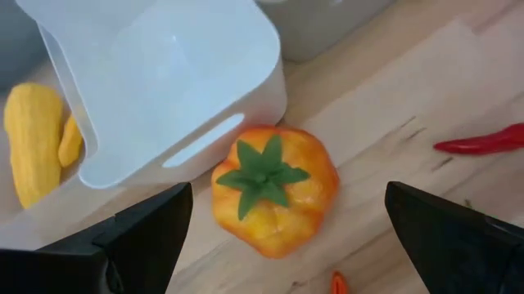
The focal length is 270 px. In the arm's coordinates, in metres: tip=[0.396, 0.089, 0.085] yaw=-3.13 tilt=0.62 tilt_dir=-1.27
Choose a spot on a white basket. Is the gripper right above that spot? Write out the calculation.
White basket: pixel (164, 82)
Spot straight below the gripper: (296, 199)
Gap right in the image ≈ -0.124 m
Gap up in the image ≈ 0.112 m
Image right, in the arm's axes = (cos(yaw), sin(yaw)) = (cos(-3.13), sin(-3.13)) = (-1.000, -0.012)
Image up, in the arm's axes = (-sin(yaw), cos(yaw)) = (0.012, -1.000)
Move = gap right × image right + gap up × image up = -0.124 × (-1.000, -0.012) + 0.112 × (0.012, -1.000) = (0.125, -0.111) m
New position = tip + move = (0.396, 0.089) + (0.125, -0.111) = (0.521, -0.022) m
Distance to move = √(0.125² + (-0.111)²) = 0.167 m
Lined up (within 0.02 m)? 0.167 ≥ 0.02, so no
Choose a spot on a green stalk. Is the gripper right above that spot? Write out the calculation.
Green stalk: pixel (275, 189)
Spot straight below the gripper: (296, 199)
Gap right in the image ≈ -0.011 m
Gap up in the image ≈ 0.005 m
Image right, in the arm's axes = (cos(yaw), sin(yaw)) = (cos(-3.13), sin(-3.13)) = (-1.000, -0.012)
Image up, in the arm's axes = (-sin(yaw), cos(yaw)) = (0.012, -1.000)
Move = gap right × image right + gap up × image up = -0.011 × (-1.000, -0.012) + 0.005 × (0.012, -1.000) = (0.011, -0.005) m
New position = tip + move = (0.396, 0.089) + (0.011, -0.005) = (0.407, 0.084) m
Distance to move = √(0.011² + (-0.005)²) = 0.012 m
Lined up (within 0.02 m)? 0.012 < 0.02, so yes
